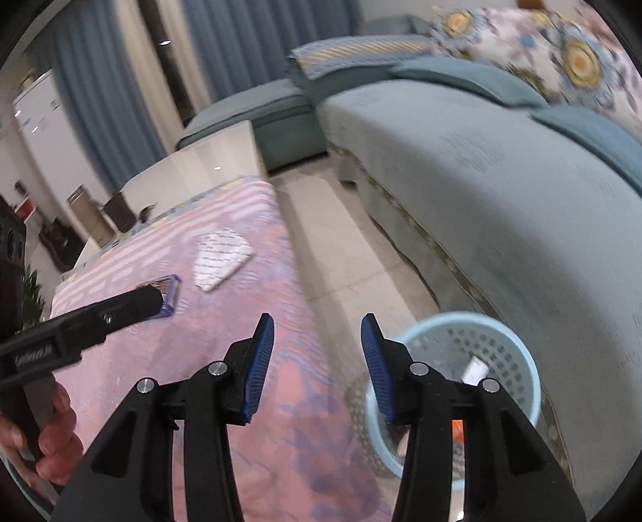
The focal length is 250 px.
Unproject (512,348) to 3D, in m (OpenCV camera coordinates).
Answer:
(0.305, 0.138, 0.292)

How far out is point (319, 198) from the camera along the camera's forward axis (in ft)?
3.59

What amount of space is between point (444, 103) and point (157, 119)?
7.338 feet

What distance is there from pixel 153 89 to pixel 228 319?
2348 millimetres

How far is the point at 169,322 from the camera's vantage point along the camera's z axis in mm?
273

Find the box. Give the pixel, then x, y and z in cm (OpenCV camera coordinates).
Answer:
[171, 291], at (-20.4, 4.1, 29.6)

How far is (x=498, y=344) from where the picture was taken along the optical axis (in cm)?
32.0

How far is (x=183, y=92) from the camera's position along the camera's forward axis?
5.408 ft

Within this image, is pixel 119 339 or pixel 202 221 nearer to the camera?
pixel 119 339

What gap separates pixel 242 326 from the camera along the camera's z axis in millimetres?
247

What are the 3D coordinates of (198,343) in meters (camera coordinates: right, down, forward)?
(-0.135, 0.091, 0.244)

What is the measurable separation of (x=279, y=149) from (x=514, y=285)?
48.86 inches

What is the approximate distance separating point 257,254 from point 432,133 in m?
0.42

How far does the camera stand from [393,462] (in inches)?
8.96

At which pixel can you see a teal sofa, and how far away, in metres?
(523, 193), 0.271 metres

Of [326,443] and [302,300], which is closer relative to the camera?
[326,443]

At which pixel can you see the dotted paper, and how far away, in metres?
(223, 259), 0.319 metres

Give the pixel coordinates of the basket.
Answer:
(519,351)

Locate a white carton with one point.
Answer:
[476,369]

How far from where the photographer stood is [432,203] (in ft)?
1.52

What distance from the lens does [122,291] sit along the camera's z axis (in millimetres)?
345

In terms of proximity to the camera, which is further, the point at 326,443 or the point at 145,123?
the point at 145,123
